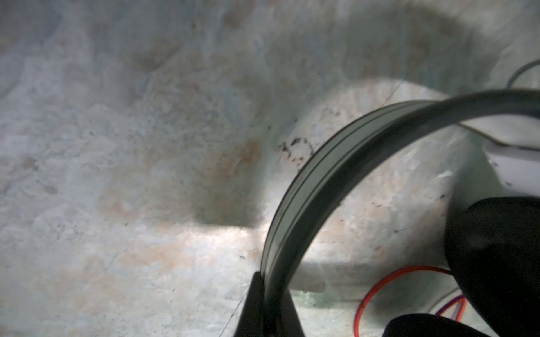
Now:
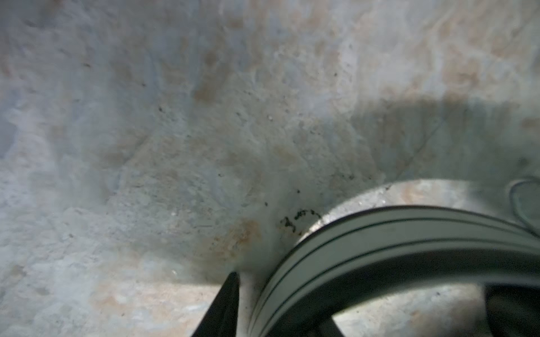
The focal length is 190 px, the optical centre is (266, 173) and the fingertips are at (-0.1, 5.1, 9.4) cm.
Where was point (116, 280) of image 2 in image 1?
[125, 186]
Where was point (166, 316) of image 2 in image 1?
[167, 229]
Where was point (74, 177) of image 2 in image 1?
[106, 75]
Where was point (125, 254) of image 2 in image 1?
[140, 159]
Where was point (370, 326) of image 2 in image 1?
[342, 258]
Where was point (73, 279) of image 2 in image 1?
[85, 179]
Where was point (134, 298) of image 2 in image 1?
[139, 208]
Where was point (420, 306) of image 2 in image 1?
[382, 242]
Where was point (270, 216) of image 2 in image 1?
[271, 139]
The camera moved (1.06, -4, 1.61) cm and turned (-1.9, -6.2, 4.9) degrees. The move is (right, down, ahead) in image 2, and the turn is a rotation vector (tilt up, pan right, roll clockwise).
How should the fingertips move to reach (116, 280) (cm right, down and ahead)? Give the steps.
Match in image 1: (125, 186)
Lens distortion: small
With the camera's turn undone = (125, 186) rotated by (1.9, 6.2, -4.9) degrees = (156, 189)
Shift in y = 189 − 280 = -91 px
Pixels from centre = 189 − 173 = 16 px
Depth = (focal length × move down − pixels from centre × move ahead) ÷ shift = (190 × (-4) − 16 × 1.61) ÷ (-91) = (-760 − 25.76) ÷ (-91) = -785.76 ÷ (-91) = 8.6 cm
Right of the camera ≈ -6.9 cm
Down from the camera ≈ 4.6 cm
From the fingertips = (right, down, depth) − fingertips = (-6.9, 4.6, 8.6) − (-0.1, 5.1, 9.4) = (-6.8, -0.5, -0.8) cm
Is that point where the fingertips would close? no
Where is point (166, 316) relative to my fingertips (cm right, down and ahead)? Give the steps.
Match in image 1: (167, 229)
Lens distortion: small
With the camera's turn undone = (167, 229) rotated by (1.9, 6.2, -4.9) degrees = (197, 227)
Shift in y = 227 − 316 = -89 px
Pixels from centre = 227 − 173 = 54 px
Depth = (focal length × move down − pixels from centre × move ahead) ÷ shift = (190 × (-4) − 54 × 1.61) ÷ (-89) = (-760 − 86.94) ÷ (-89) = -846.94 ÷ (-89) = 9.5 cm
Right of the camera ≈ -5.0 cm
Down from the camera ≈ 6.7 cm
From the fingertips = (right, down, depth) − fingertips = (-5.0, 6.7, 9.5) − (-0.1, 5.1, 9.4) = (-4.9, 1.6, 0.1) cm
Is that point where the fingertips would close? maybe
